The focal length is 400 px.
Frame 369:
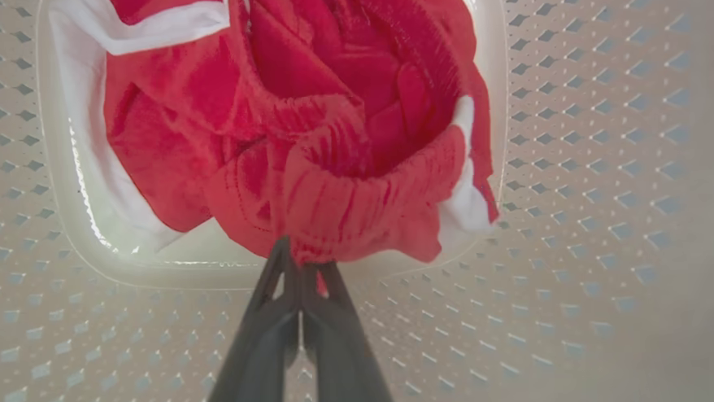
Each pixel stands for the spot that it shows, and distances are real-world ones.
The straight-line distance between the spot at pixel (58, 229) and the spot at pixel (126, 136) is 6 cm.
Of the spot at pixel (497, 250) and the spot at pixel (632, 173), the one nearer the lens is the spot at pixel (632, 173).
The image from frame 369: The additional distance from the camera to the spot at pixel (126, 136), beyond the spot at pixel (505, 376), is 3 cm.
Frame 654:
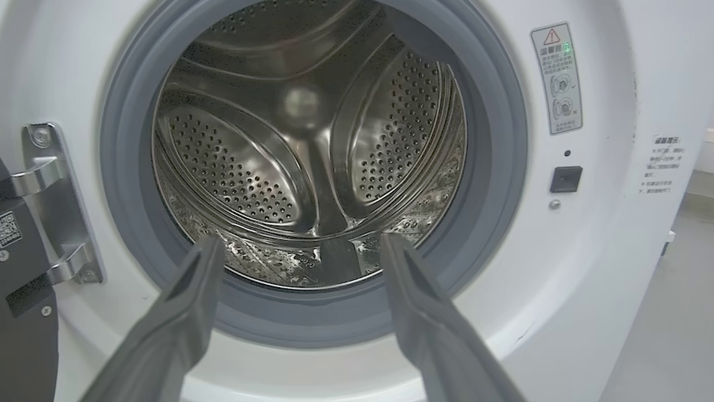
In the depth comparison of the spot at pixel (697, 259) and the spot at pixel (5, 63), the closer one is the spot at pixel (5, 63).
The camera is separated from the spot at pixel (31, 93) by 26 cm.
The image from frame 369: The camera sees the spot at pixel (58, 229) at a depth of 19 cm.
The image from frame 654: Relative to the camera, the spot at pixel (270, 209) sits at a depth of 76 cm.
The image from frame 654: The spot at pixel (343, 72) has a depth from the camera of 67 cm.
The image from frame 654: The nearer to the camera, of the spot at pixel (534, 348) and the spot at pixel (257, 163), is the spot at pixel (534, 348).
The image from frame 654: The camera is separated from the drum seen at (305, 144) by 71 cm.
